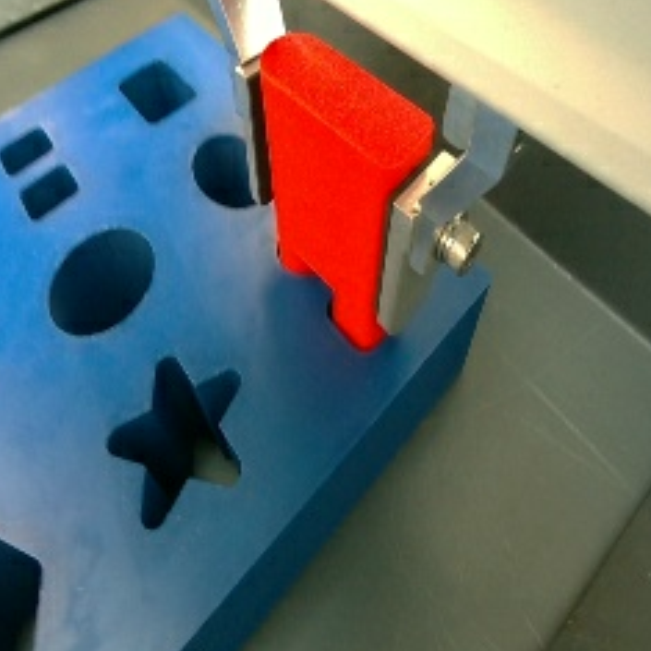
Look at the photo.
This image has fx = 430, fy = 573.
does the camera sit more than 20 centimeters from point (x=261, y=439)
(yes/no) No
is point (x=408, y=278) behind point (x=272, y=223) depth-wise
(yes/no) No
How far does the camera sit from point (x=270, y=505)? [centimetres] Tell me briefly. The range from the camera to point (x=270, y=505) is 13.0 centimeters.
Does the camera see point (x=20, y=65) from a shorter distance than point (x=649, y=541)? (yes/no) No
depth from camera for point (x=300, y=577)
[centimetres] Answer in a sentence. From where the picture was taken, point (x=300, y=577) is about 16.7 centimeters away.
